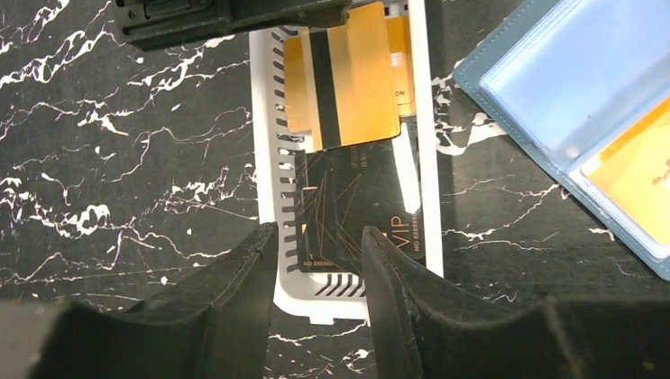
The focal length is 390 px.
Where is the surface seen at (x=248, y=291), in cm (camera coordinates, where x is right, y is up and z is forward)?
(-2.1, -2.4, 9.3)

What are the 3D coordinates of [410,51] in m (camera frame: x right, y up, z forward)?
(0.046, 0.083, 0.236)

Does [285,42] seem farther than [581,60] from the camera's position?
Yes

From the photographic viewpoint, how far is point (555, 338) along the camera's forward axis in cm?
3.2

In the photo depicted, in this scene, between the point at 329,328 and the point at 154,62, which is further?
the point at 154,62

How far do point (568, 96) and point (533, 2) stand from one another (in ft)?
0.174

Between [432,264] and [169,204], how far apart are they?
21.9 cm

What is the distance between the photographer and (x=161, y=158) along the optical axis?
0.321 m

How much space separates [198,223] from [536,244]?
0.238 metres

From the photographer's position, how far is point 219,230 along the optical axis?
30.1cm

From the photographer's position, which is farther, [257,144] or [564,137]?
[257,144]

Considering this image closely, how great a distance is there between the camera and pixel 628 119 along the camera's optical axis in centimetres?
20.4

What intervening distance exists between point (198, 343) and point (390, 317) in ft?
0.145

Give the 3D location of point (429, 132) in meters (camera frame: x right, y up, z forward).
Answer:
(0.050, 0.030, 0.208)

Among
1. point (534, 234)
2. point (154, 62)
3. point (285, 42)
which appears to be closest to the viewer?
point (534, 234)

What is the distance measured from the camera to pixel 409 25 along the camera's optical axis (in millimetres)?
214

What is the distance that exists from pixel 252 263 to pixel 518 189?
0.602 feet

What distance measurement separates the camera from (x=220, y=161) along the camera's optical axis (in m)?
0.301

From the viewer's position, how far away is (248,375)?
9.4 cm

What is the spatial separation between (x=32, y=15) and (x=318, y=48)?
0.332 metres

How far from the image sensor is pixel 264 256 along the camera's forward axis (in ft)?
0.385

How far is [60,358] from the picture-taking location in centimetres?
3.2

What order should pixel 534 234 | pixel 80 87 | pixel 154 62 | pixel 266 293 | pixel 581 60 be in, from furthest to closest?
pixel 80 87, pixel 154 62, pixel 534 234, pixel 581 60, pixel 266 293
